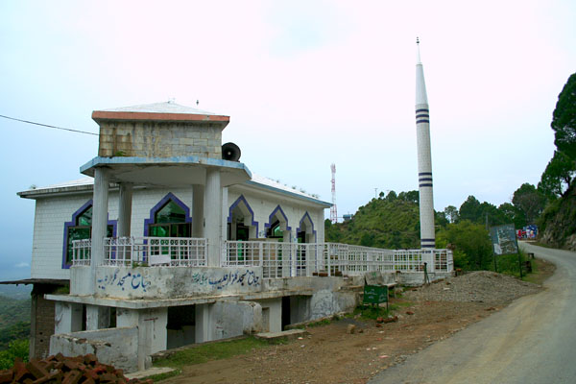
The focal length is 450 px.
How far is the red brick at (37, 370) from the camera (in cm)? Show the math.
Endpoints: (32, 360), (41, 378)
Actual size ~ 25.7 cm
Size in the image = sqrt((41 - 32)**2 + (378 - 360)**2) = 20 px
Distance = focal length * actual size / size in the image = 450 * 25.7 / 20 = 578.2 cm
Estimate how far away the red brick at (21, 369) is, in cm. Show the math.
Endpoints: (21, 359), (22, 383)
Actual size ~ 31.5 cm
Size in the image = sqrt((22 - 21)**2 + (383 - 359)**2) = 24 px
Distance = focal length * actual size / size in the image = 450 * 31.5 / 24 = 590.6 cm
